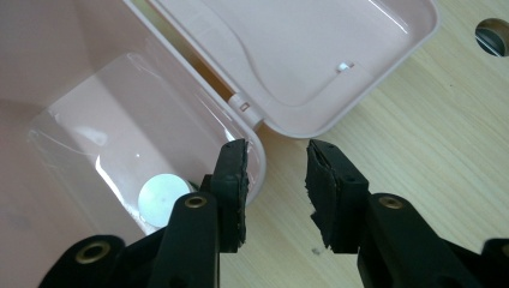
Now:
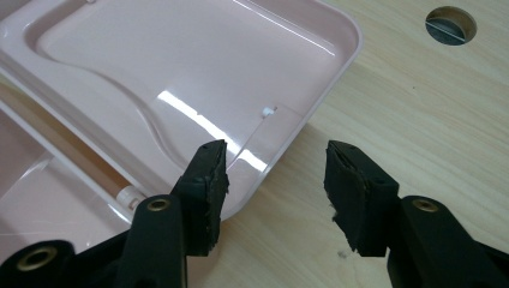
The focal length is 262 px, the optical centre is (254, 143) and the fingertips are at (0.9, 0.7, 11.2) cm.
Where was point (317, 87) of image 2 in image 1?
[389, 58]
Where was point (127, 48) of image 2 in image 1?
out of view
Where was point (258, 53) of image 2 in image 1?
[341, 17]
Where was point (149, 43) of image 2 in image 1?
out of view
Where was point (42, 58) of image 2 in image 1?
out of view
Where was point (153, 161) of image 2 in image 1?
[246, 83]
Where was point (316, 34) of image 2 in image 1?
[394, 11]
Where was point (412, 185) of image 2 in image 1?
[436, 173]
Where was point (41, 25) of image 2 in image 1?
out of view
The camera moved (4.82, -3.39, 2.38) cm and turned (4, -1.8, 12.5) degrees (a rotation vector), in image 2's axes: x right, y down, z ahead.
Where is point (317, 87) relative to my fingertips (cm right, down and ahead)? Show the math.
Match in image 1: (389, 58)
Lens distortion: small
Corrected for the turn = (389, 58) rotated by (-4, 1.8, -12.5) degrees = (377, 49)
Disparity in x = 377 - 317 = 60 px
Pixels from centre = 377 - 254 = 123 px
Depth = (focal length × move right - pixels from centre × move ahead) / disparity = (262 × 4.82 - 123 × 2.38) / 60 = (1262.84 - 292.74) / 60 = 970.1 / 60 = 16.2 cm
Right of the camera = (x - centre x) × depth / focal length = (317 - 254) × 16.2 / 262 = 3.9 cm
Down from the camera = (y - centre y) × depth / focal length = (87 - 143) × 16.2 / 262 = -3.5 cm
From the fingertips = (right, down, depth) - fingertips = (3.9, -3.5, 16.2) - (0.9, 0.7, 11.2) = (3.0, -4.2, 5.0) cm
Is that point where the fingertips would close? no
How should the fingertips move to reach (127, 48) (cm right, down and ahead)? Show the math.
Match in image 1: out of view, so can't triangulate
Depth ≈ 18.0 cm
Right of the camera = (x - centre x) × depth / focal length = (127 - 254) × 18.0 / 262 = -8.7 cm
Down from the camera = (y - centre y) × depth / focal length = (48 - 143) × 18.0 / 262 = -6.5 cm
From the fingertips = (right, down, depth) - fingertips = (-8.7, -6.5, 18.0) - (0.9, 0.7, 11.2) = (-9.6, -7.2, 6.8) cm
Is that point where the fingertips would close? no
